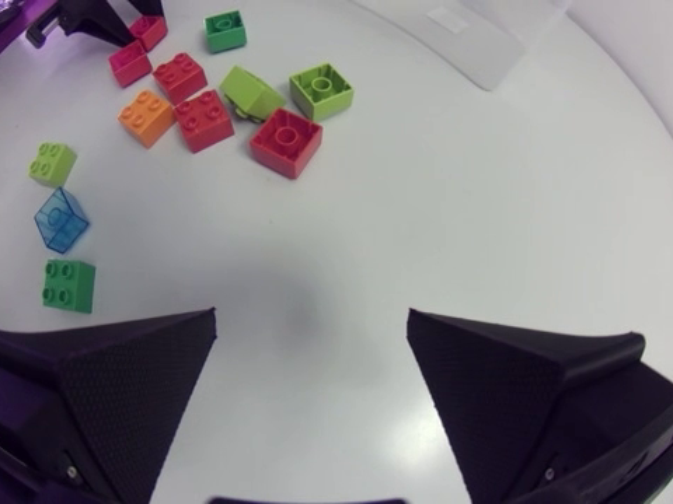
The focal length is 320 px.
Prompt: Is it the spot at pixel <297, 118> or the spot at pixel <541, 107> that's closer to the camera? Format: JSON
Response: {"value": "spot at pixel <297, 118>"}

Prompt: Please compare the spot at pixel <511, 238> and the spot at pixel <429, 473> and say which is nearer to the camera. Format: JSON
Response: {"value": "spot at pixel <429, 473>"}

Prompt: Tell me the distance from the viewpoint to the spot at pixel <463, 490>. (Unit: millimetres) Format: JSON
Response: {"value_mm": 153}

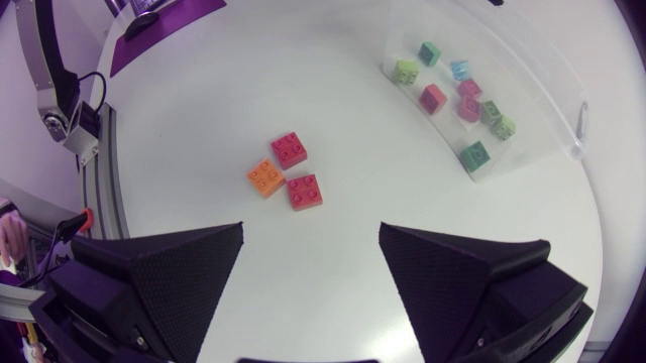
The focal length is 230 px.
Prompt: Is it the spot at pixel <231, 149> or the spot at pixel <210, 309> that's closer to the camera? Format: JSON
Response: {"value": "spot at pixel <210, 309>"}

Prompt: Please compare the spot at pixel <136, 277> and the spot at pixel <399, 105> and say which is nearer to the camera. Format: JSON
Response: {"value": "spot at pixel <136, 277>"}

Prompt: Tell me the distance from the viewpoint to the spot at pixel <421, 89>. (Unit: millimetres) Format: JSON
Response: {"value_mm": 269}

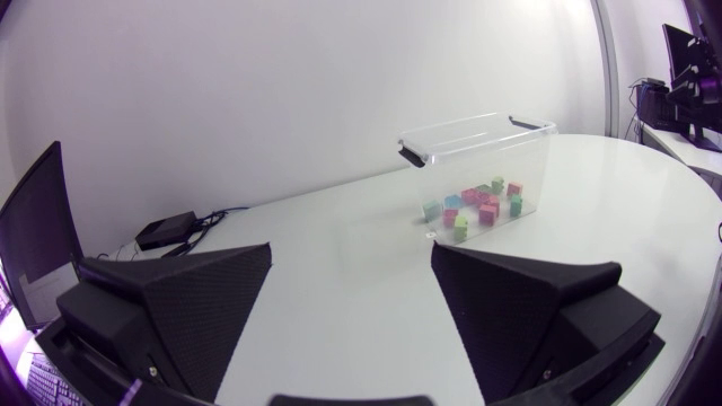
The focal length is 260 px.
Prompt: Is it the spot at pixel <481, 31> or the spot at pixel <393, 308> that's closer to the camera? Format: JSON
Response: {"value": "spot at pixel <393, 308>"}

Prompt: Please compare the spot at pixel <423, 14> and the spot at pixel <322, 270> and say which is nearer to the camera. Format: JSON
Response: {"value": "spot at pixel <322, 270>"}

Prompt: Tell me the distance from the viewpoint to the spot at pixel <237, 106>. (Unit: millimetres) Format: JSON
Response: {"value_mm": 697}

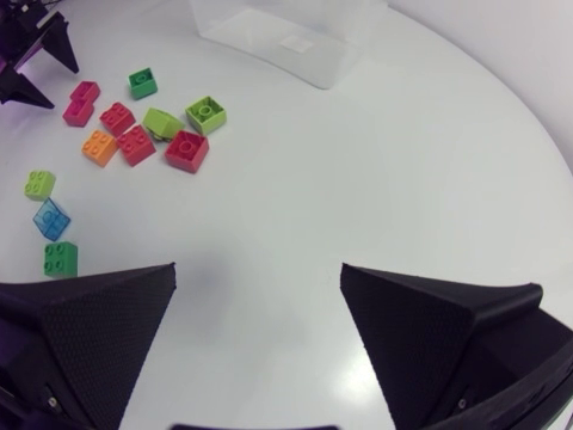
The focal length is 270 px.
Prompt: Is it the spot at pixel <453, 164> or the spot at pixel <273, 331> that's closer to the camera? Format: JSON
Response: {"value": "spot at pixel <273, 331>"}

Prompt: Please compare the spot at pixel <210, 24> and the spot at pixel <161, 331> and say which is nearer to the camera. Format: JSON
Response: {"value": "spot at pixel <161, 331>"}

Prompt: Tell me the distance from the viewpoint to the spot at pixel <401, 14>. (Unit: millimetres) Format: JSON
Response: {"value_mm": 460}

